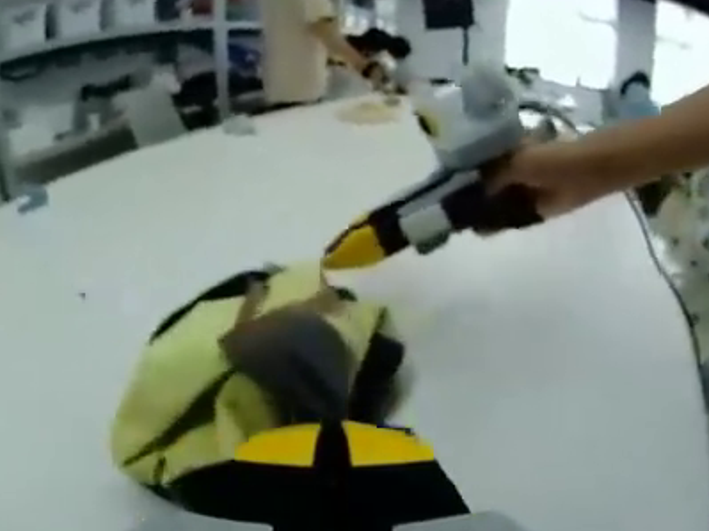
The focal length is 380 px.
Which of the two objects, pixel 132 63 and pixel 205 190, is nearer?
pixel 205 190

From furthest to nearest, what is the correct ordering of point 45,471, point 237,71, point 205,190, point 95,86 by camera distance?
point 237,71, point 95,86, point 205,190, point 45,471

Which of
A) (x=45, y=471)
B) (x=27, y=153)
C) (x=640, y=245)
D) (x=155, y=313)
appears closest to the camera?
(x=45, y=471)

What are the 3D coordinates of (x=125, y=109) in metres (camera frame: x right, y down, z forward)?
(-1.115, -0.771, 1.503)

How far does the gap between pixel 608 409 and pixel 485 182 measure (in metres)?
0.202

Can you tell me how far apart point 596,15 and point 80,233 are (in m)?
6.048

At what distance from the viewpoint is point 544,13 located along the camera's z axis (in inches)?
155.76

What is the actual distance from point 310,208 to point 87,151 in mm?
2240

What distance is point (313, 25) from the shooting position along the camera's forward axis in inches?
51.68

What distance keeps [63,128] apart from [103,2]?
77.3 centimetres

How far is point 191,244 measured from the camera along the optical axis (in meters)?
0.429

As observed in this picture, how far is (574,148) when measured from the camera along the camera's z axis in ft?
0.781

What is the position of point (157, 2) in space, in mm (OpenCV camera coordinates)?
(-1468, -2018, 2092)

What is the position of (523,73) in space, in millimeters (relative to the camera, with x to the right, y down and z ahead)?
(1797, -1976, 3321)

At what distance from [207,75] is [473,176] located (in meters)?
2.750

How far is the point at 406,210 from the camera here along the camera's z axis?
0.894 feet

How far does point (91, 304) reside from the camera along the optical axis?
1.043 feet

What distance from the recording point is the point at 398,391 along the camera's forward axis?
0.257 metres

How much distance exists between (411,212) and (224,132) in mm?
907

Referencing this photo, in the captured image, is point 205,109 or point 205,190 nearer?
point 205,190

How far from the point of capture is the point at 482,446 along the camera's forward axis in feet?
0.700

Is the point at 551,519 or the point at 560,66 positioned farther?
the point at 560,66

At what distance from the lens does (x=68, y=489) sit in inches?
6.16
